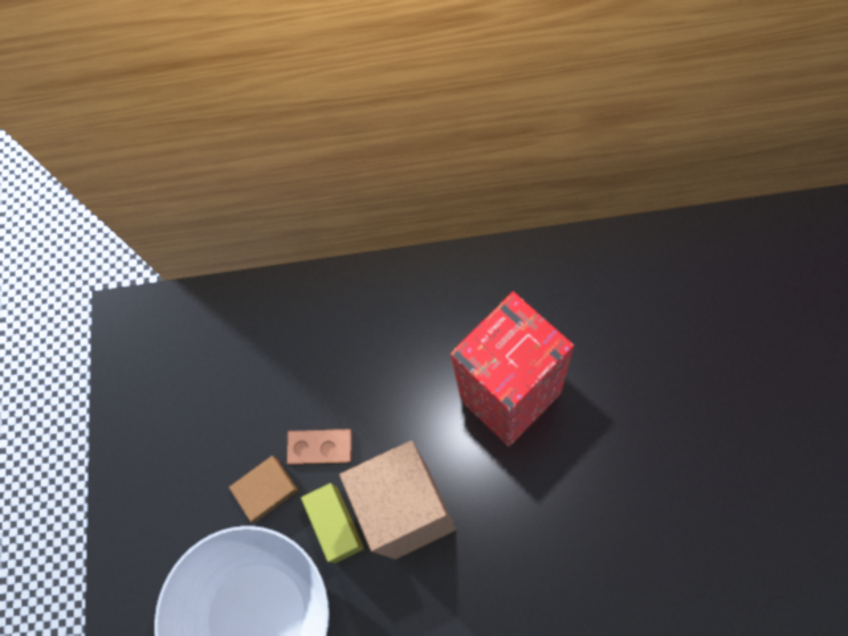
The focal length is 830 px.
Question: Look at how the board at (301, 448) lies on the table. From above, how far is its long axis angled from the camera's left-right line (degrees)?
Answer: 1

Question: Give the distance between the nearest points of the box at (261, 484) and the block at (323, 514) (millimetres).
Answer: 23

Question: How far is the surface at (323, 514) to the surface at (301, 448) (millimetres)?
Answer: 122

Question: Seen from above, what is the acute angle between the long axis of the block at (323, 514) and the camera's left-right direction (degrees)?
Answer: 64

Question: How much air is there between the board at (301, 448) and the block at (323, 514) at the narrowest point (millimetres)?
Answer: 36

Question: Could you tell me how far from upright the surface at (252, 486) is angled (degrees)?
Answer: 90

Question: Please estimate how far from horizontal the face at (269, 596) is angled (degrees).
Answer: 0

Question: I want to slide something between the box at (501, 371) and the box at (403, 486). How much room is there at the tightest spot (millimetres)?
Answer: 104

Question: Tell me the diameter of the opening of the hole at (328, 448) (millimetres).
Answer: 24

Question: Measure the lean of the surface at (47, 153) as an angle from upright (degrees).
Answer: 0

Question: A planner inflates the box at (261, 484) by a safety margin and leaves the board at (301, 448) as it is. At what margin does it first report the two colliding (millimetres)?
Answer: 9

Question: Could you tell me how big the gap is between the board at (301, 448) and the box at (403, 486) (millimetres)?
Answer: 55

